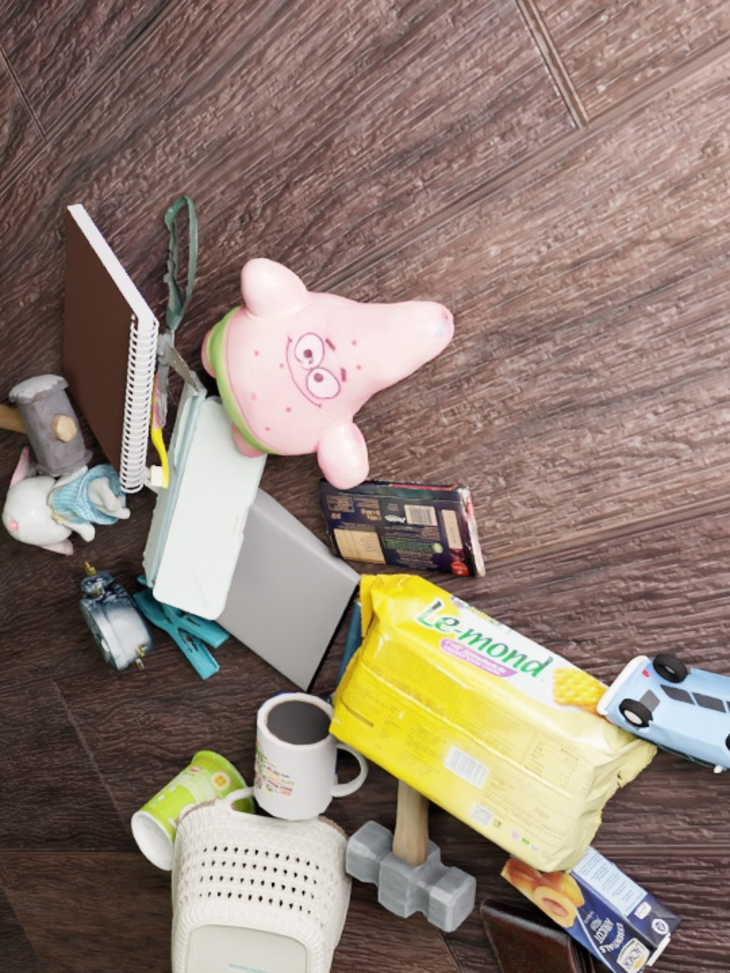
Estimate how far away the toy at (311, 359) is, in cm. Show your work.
Endpoints: (240, 272), (449, 345)
Real span ≈ 16.9 cm
Span in pixels = √((449 - 240)² + (345 - 272)²) = 221 px
Focal length ≈ 1240 px
Distance from the camera = focal length × real span / span in pixels = 1240 × 16.9 / 221 = 94.8 cm
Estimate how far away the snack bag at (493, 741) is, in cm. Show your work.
Endpoints: (361, 577), (646, 767)
Real span ≈ 26.5 cm
Span in pixels = √((646 - 361)² + (767 - 577)²) = 343 px
Distance from the camera = focal length × real span / span in pixels = 1240 × 26.5 / 343 = 95.8 cm
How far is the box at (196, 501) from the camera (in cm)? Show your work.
Endpoints: (215, 397), (162, 603)
Real span ≈ 19.0 cm
Span in pixels = √((215 - 162)² + (603 - 397)²) = 213 px
Distance from the camera = focal length × real span / span in pixels = 1240 × 19.0 / 213 = 110.6 cm
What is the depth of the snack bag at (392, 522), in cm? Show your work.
Endpoints: (325, 523), (477, 532)
Real span ≈ 12.3 cm
Span in pixels = √((477 - 325)² + (532 - 523)²) = 152 px
Distance from the camera = focal length × real span / span in pixels = 1240 × 12.3 / 152 = 100.3 cm
